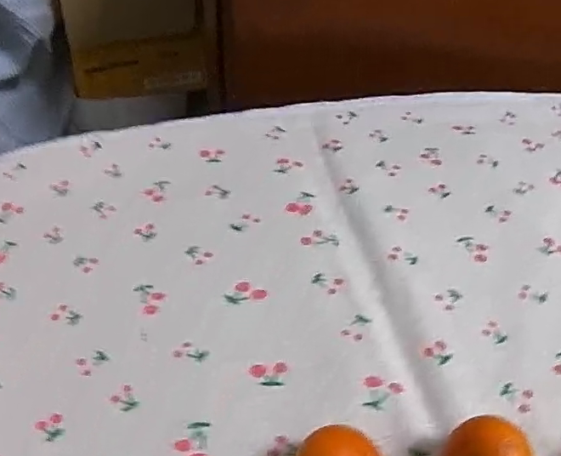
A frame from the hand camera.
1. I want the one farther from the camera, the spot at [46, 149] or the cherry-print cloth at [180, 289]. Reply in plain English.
That would be the spot at [46, 149].
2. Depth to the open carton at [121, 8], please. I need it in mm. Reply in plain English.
Around 537 mm.
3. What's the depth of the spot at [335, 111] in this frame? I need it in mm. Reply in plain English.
Somewhere near 392 mm.
